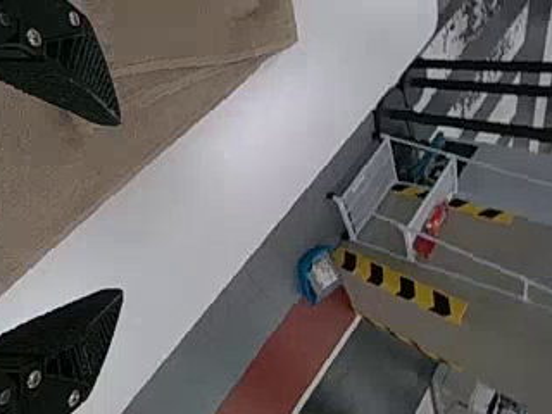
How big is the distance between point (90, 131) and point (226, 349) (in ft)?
5.768

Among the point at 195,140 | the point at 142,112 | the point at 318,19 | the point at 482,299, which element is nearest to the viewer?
the point at 142,112

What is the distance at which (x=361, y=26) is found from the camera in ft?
1.948

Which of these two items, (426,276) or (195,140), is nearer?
(195,140)

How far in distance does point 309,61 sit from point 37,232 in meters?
0.404

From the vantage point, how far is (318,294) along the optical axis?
2.144 metres

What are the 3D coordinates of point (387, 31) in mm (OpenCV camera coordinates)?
(191, -302, 647)

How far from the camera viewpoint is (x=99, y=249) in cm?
38.4

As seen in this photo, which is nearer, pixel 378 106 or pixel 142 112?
pixel 142 112

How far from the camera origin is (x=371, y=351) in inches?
134.23

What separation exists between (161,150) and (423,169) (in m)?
2.501

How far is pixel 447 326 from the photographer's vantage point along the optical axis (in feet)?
6.723

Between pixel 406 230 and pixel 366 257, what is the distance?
449 millimetres

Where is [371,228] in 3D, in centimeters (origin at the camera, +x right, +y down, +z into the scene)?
(59.9, 13.5, 237.4)

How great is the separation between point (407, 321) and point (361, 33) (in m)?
2.127

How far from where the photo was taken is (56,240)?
13.31 inches

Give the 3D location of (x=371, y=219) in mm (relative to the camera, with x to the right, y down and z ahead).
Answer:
(610, 83, 2418)

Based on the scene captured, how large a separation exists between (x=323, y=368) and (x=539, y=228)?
1697 mm

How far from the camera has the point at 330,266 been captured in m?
2.169

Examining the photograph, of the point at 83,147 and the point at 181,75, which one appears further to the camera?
the point at 181,75

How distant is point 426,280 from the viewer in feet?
6.779

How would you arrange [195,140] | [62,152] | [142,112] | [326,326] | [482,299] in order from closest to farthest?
1. [62,152]
2. [142,112]
3. [195,140]
4. [482,299]
5. [326,326]

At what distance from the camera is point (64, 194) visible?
1.092ft
